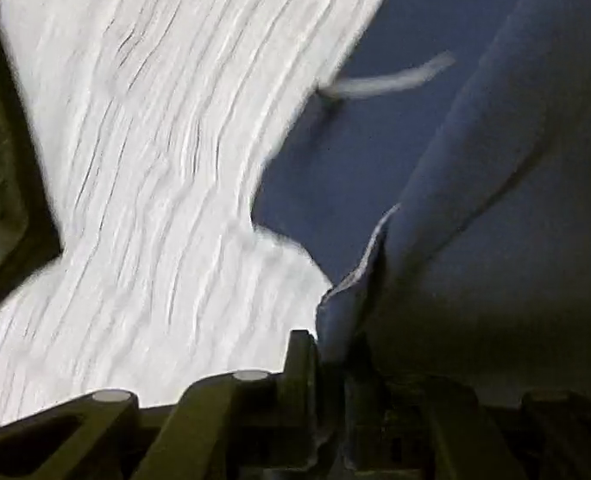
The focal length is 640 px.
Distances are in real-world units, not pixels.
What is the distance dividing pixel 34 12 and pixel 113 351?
0.329 m

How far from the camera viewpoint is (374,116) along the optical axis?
334 mm

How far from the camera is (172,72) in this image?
44.2 cm

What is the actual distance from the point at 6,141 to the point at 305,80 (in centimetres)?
30.9

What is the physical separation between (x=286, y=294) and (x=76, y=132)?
0.802 ft

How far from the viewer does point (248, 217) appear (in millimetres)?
396

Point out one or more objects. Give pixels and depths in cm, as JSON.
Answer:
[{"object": "white bed", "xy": [186, 4], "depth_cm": 44.0}]

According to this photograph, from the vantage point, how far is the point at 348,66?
346 millimetres

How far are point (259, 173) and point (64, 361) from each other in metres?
0.242

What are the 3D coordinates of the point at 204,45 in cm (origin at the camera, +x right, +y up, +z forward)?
(-6.3, 13.3, 42.8)

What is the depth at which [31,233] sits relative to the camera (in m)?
0.516

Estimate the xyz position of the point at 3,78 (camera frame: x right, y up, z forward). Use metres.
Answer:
(-0.281, 0.151, 0.561)

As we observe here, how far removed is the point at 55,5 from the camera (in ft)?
1.746

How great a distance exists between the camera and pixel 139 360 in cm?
44.8

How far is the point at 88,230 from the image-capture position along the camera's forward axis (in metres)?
0.489
